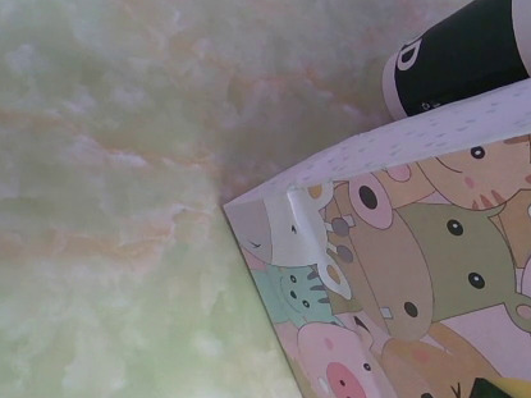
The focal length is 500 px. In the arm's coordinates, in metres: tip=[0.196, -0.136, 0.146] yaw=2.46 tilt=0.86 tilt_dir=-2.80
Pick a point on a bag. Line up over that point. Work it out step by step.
Bag: at (445, 292)
Going straight down, the gripper lands at: (55, 336)
Offset right in the picture ≈ 0.100 m
Offset up in the picture ≈ 0.018 m
Picture right, in the arm's axes = (cos(yaw), sin(yaw)) = (cos(2.46), sin(2.46)) = (-0.777, 0.630)
Picture up, in the arm's axes = (-sin(yaw), cos(yaw)) = (-0.630, -0.777)
Move = offset right · picture right + offset up · picture up = 0.100 · (-0.777, 0.630) + 0.018 · (-0.630, -0.777) = (-0.089, 0.049) m
New position = tip + move = (0.196, -0.136) + (-0.089, 0.049) = (0.107, -0.087) m
Distance to move = √((-0.089)² + 0.049²) = 0.102 m
Lined up to begin with (within 0.02 m)? 0.102 ≥ 0.02, so no
